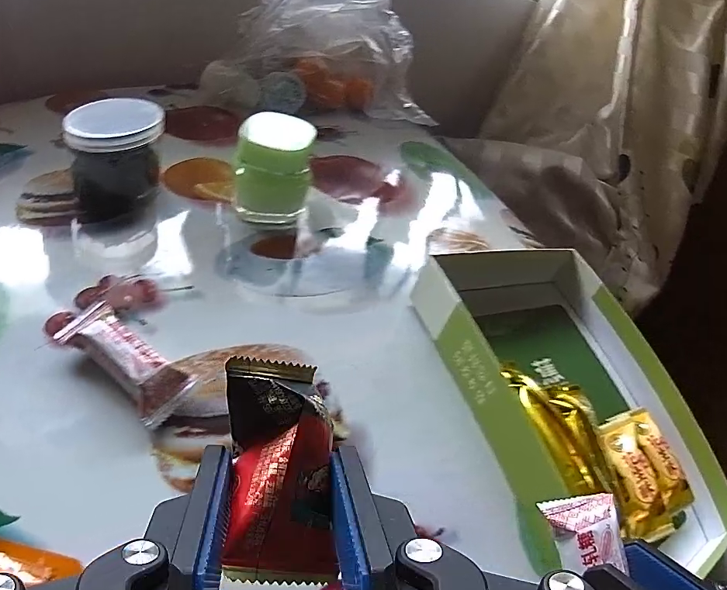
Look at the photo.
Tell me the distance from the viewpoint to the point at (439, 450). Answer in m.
Looks like 0.234 m.
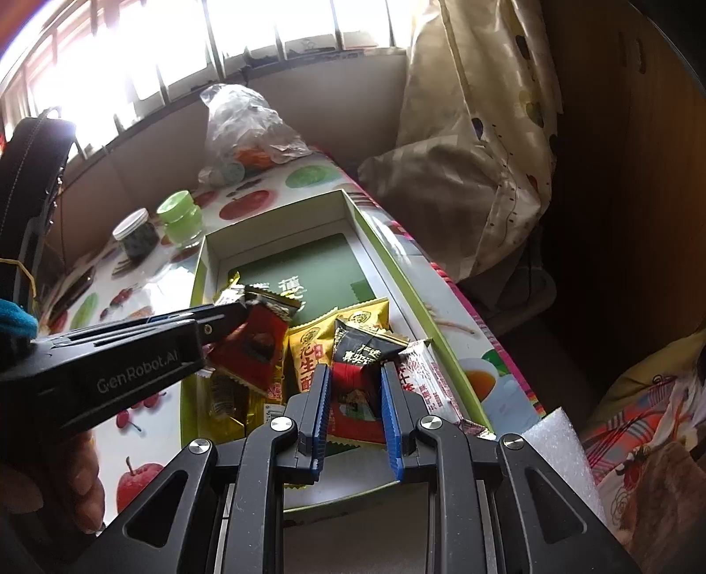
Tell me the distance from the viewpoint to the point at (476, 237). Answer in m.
Looks like 0.475 m.
